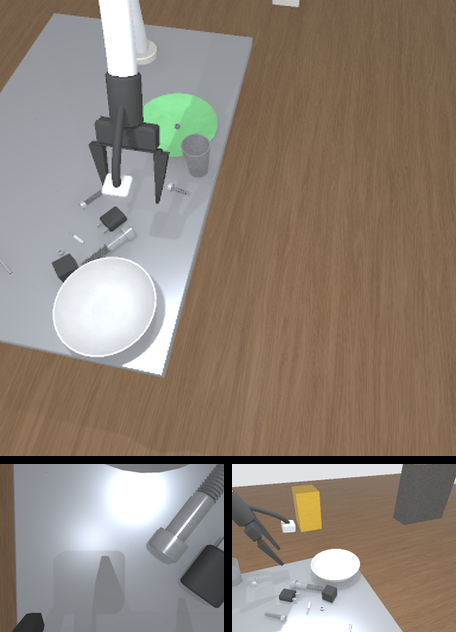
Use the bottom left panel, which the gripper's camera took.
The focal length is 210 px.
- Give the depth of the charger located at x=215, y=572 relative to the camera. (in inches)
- 7.2 in
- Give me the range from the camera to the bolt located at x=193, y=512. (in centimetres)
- 18.0 cm
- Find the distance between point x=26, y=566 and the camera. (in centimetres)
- 21.8 cm
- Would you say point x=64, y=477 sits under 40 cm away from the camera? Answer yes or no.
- yes
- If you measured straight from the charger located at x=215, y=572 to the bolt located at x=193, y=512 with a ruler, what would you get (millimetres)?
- 56 mm
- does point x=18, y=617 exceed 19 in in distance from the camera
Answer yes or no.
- no
